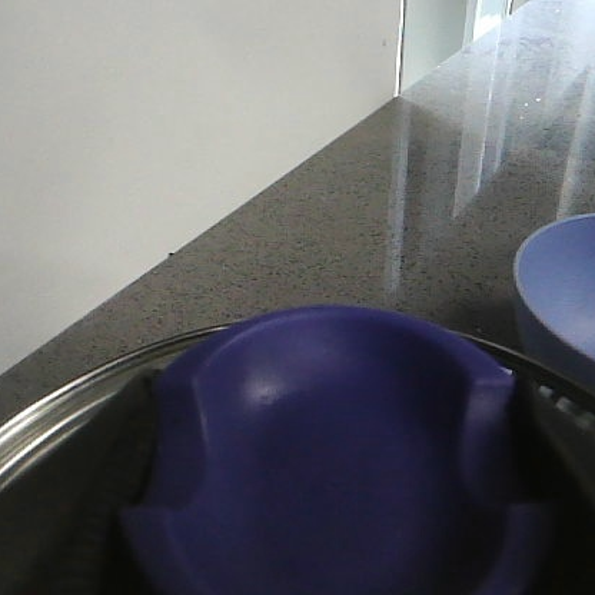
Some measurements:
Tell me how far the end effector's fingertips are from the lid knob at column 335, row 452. 10 mm away.
